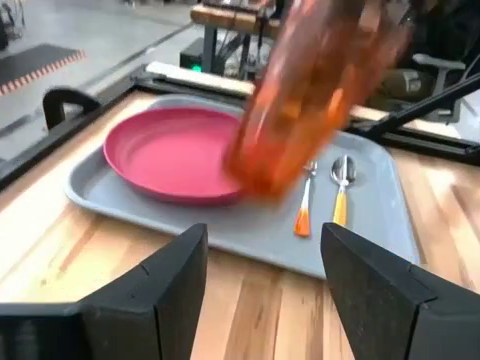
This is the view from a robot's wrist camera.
> With pixel x growing to the right, is the gripper's x-coordinate smaller or larger than the tilted cup's in the camera image?
smaller
> If you counted objects on each side of the photo's vertical midline, which side's count, left or right, would leave out the tilted cup?
left
